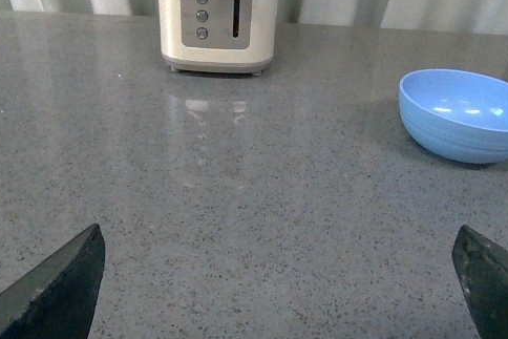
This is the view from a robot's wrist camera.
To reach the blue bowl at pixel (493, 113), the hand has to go right.
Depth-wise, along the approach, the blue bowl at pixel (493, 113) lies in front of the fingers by 31.3 cm.
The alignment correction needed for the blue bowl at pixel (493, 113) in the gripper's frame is 25.8 cm to the right and 11.1 cm down.
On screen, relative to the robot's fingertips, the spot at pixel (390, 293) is lower.
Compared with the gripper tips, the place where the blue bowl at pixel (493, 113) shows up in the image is higher.
